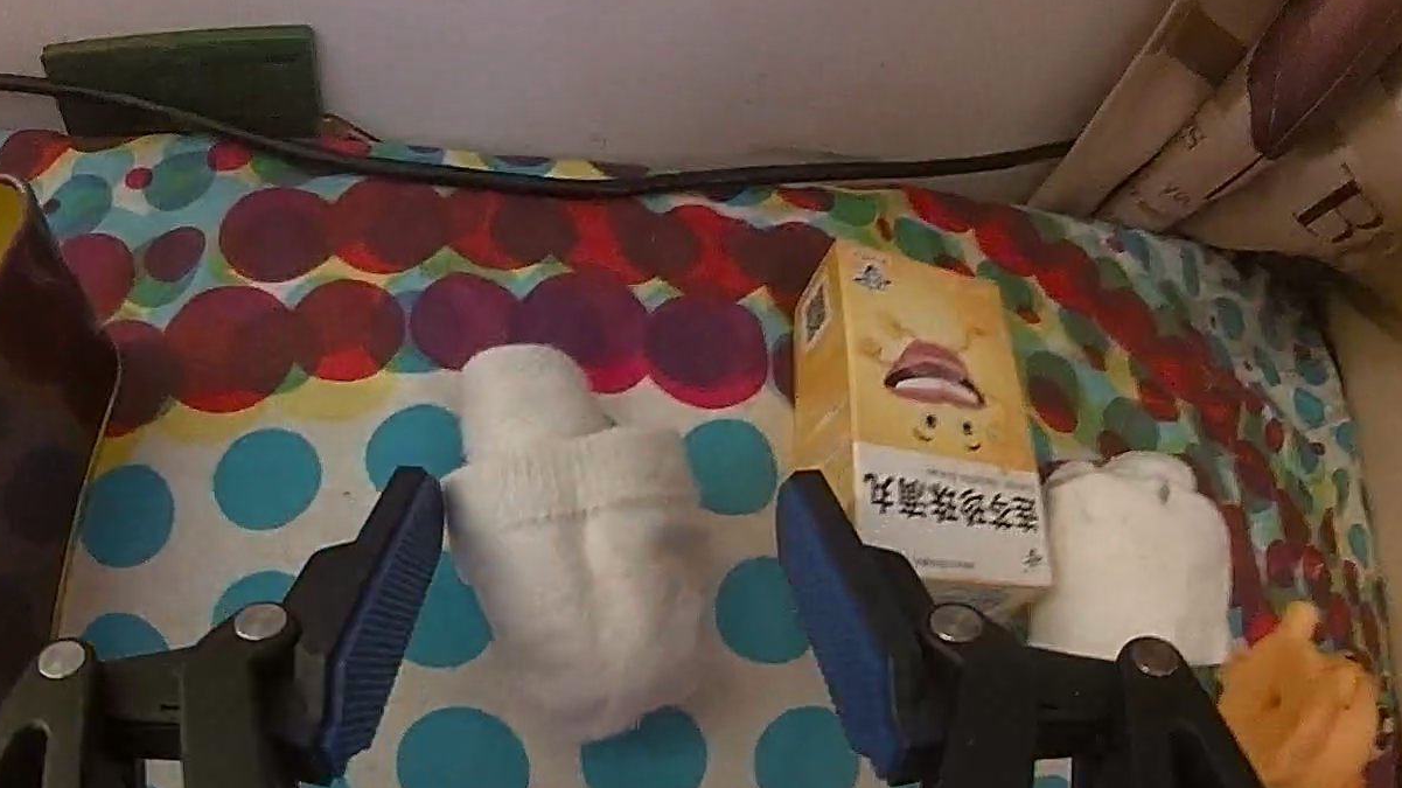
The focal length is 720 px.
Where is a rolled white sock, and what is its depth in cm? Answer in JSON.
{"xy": [584, 556], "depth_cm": 10.5}
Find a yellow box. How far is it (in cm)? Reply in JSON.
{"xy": [921, 430], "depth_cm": 13.7}
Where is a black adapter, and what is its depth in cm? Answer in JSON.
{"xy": [188, 78], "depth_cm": 18.5}
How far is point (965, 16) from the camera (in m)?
0.196
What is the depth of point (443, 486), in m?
0.116
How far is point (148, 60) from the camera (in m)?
0.178
